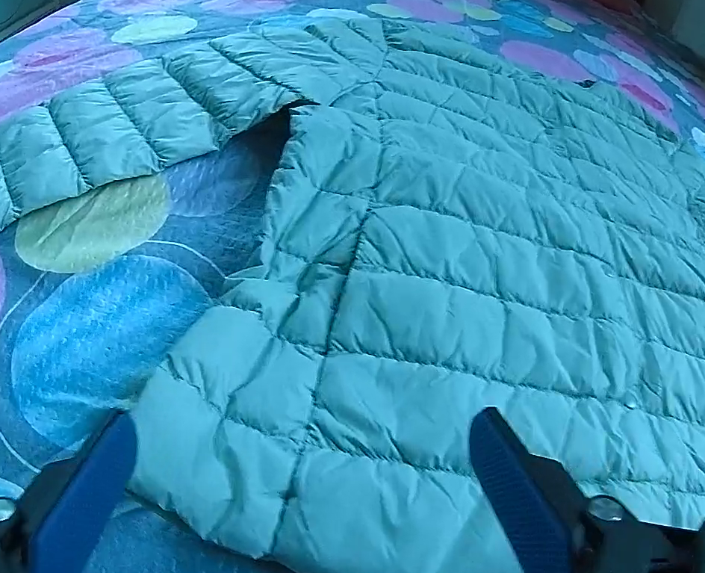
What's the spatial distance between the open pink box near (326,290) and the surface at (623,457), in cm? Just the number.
not in frame

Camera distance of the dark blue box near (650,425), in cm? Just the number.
no dark blue box in this image

How far is the surface at (78,391) from the bedspread near (95,335), in cm? Just the number.
3.2

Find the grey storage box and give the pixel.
grey storage box not visible

